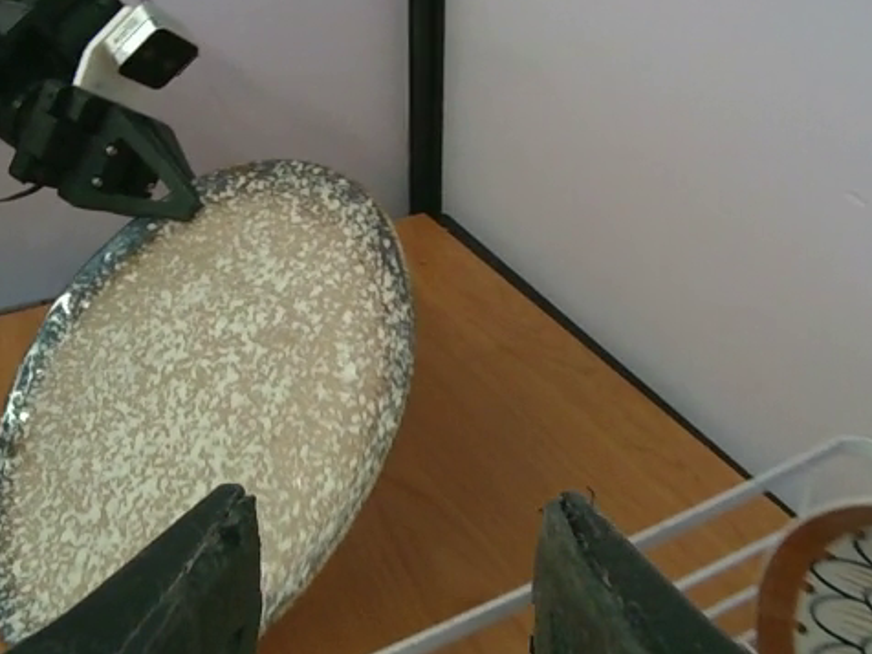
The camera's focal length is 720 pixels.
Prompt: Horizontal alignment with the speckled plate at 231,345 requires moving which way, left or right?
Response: left

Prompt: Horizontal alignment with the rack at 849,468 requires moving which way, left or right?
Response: right

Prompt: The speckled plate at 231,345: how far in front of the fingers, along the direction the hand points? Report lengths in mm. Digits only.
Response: 233

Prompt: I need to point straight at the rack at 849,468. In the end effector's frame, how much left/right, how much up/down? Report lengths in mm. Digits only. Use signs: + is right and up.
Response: [250, -209]

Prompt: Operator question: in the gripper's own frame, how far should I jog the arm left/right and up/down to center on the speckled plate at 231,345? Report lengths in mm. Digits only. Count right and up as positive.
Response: [-87, -127]

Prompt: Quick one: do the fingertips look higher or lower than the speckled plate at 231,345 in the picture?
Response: lower

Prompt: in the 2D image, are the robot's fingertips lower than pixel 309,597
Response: no

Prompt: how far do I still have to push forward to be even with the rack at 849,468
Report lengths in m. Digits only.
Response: 0.236

